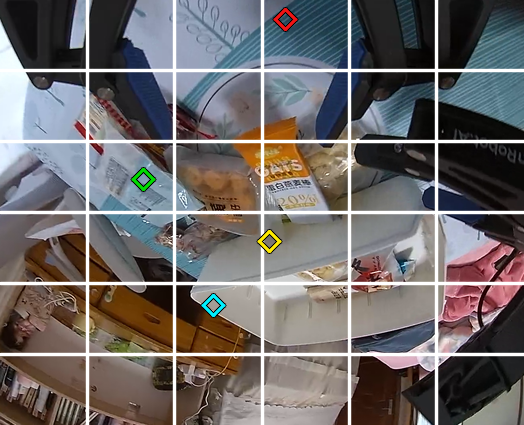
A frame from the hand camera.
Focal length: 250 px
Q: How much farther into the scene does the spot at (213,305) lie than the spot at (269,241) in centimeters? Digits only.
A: 5.6
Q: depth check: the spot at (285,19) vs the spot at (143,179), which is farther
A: spot at (143,179)
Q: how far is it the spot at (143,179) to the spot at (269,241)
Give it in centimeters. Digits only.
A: 15.5
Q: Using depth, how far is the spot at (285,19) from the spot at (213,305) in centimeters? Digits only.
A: 36.0
